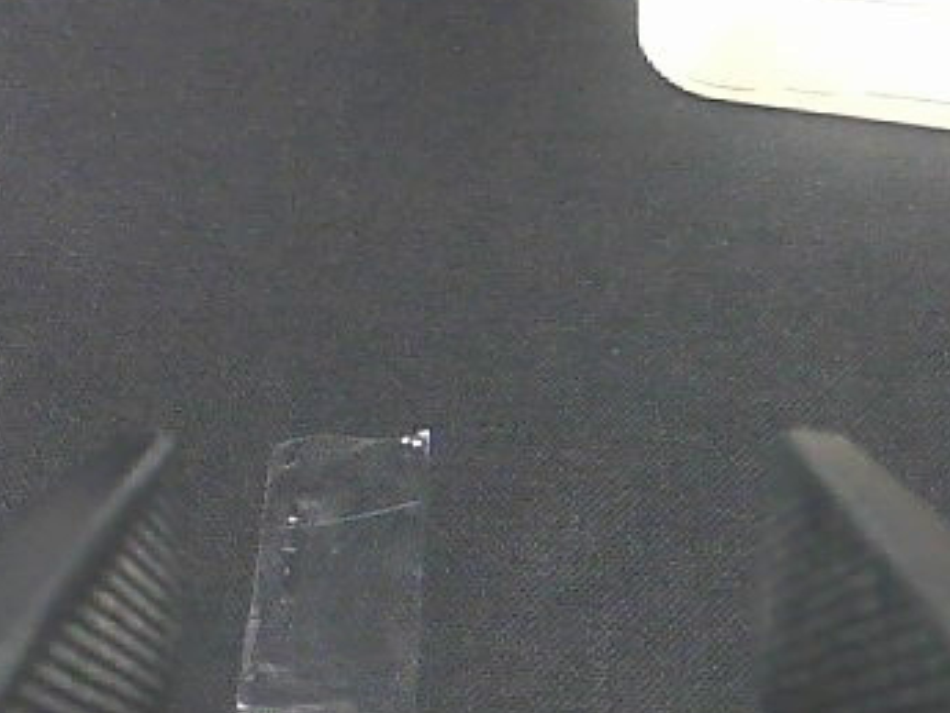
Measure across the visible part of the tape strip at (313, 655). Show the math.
True size ≈ 4.5 cm
Edge pixels: (244, 651), (420, 663)
Size in the image = √((420 − 244)² + (663 − 651)²) = 176 px
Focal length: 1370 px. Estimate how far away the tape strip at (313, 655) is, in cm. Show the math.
Depth = focal length × true size / size in the image = 1370 × 4.5 / 176 = 35.0 cm
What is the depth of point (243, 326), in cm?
41.0
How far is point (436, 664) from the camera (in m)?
0.349
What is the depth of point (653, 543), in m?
0.367
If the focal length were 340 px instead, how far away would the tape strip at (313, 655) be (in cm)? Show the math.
Depth = focal length × true size / size in the image = 340 × 4.5 / 176 = 8.7 cm
